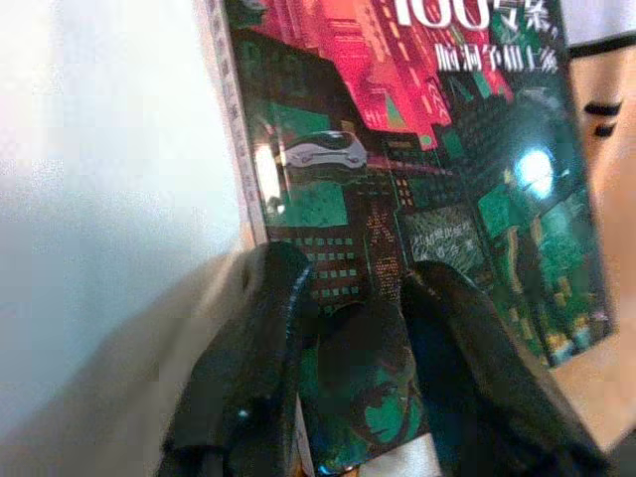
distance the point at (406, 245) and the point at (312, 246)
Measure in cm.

3.0

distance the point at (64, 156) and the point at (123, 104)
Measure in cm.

1.8

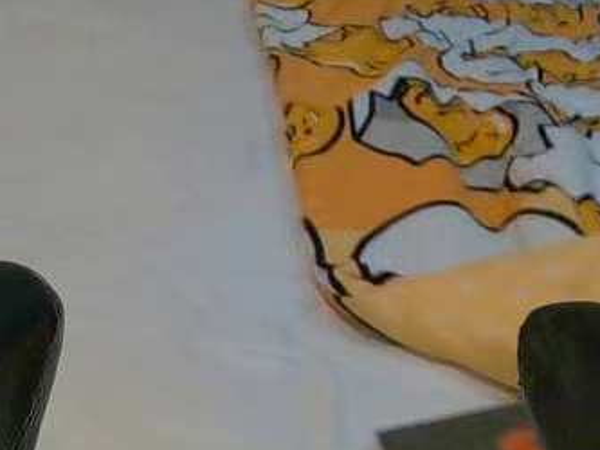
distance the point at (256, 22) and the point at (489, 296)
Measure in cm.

58.6

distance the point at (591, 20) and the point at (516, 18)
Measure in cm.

10.6

